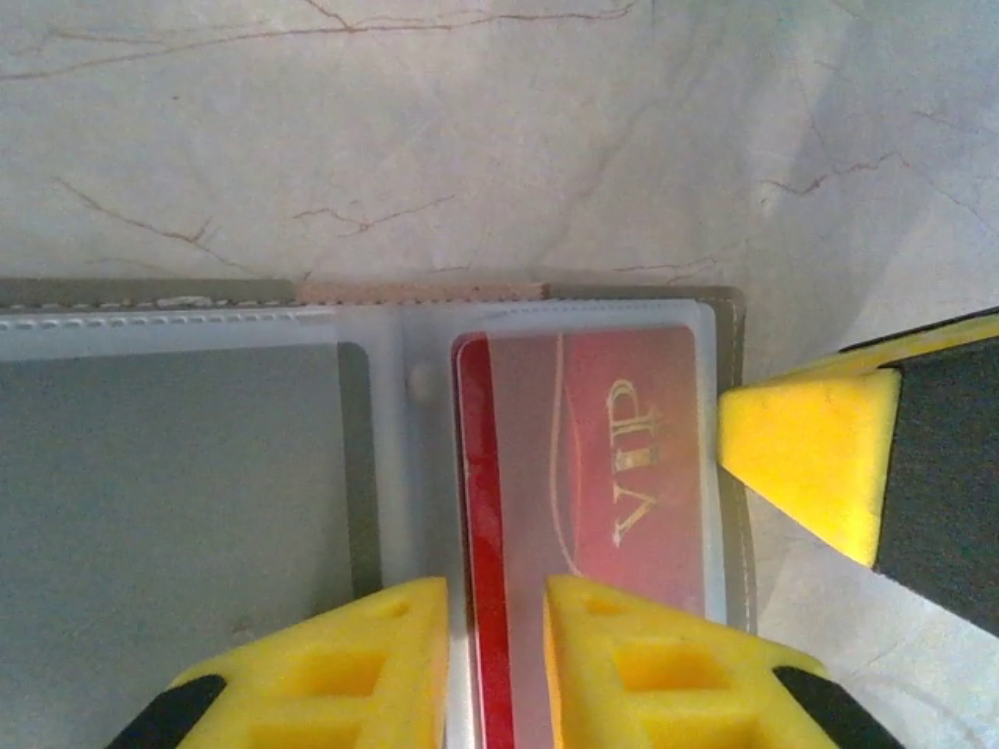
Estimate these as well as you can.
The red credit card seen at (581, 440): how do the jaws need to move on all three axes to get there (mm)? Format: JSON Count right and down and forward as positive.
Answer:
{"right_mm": 15, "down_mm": -16, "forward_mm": 22}
